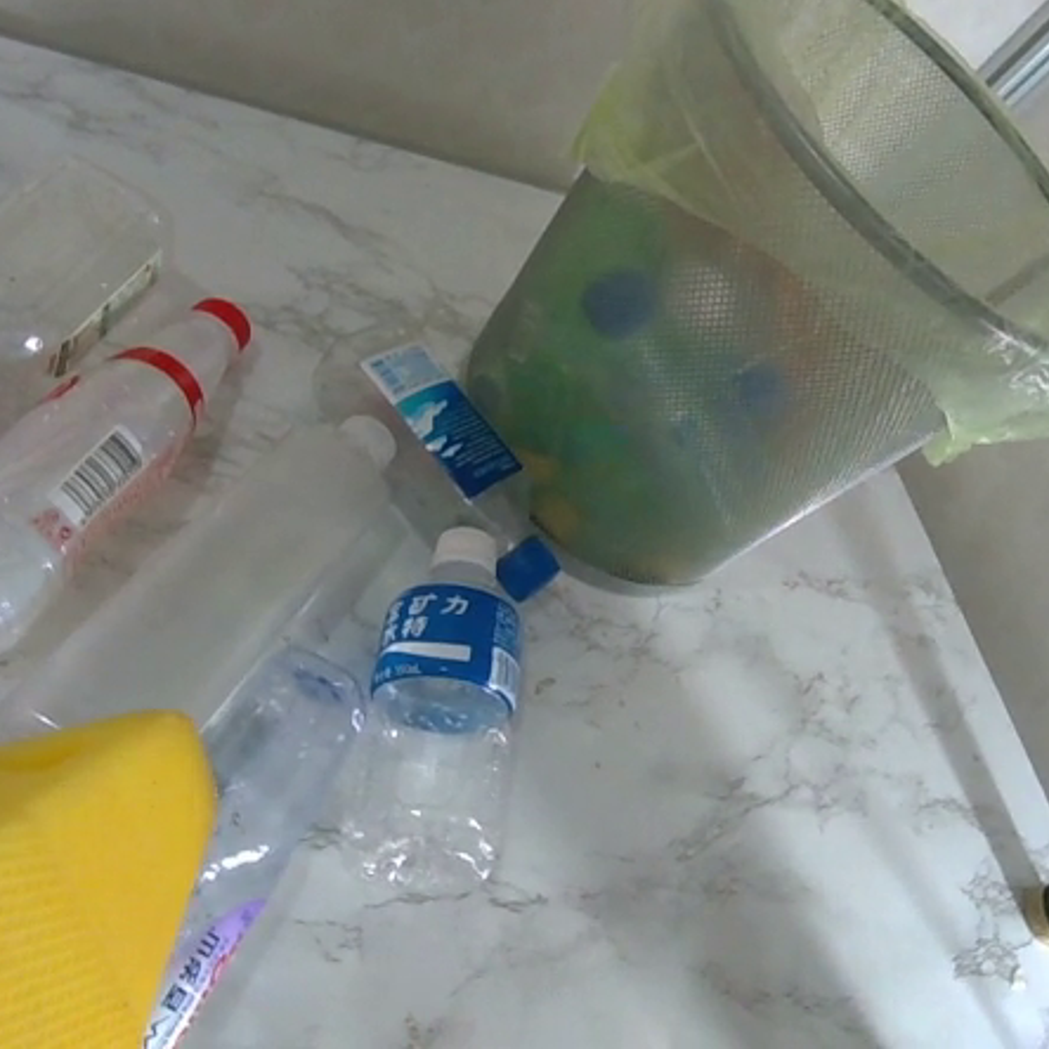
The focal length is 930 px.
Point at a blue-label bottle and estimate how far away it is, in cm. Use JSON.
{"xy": [442, 707], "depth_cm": 38.4}
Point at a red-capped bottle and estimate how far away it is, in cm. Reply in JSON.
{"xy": [60, 487], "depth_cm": 33.9}
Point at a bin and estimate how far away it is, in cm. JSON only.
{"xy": [830, 365], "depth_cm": 39.1}
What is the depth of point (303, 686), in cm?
38.2
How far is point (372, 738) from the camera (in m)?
0.421
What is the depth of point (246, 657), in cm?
35.7
